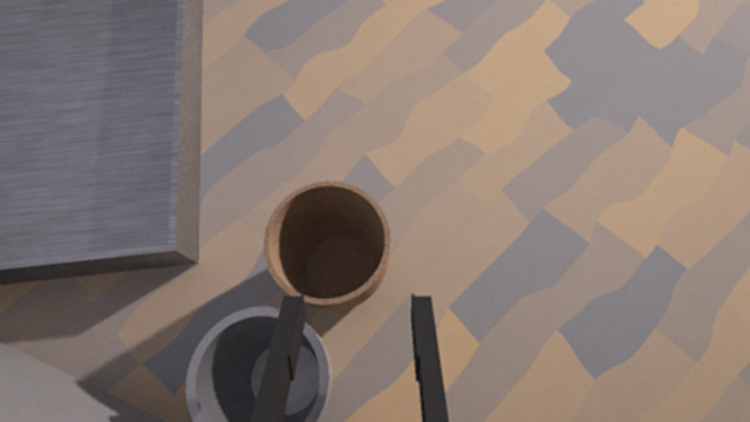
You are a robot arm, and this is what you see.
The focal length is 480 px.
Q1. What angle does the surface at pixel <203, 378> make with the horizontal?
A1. About 88°

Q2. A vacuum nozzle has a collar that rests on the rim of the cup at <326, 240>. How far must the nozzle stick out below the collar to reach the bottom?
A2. About 0.056 metres

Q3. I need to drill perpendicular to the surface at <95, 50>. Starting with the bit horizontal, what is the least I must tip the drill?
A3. About 90°

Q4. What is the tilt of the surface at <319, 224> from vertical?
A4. About 9°

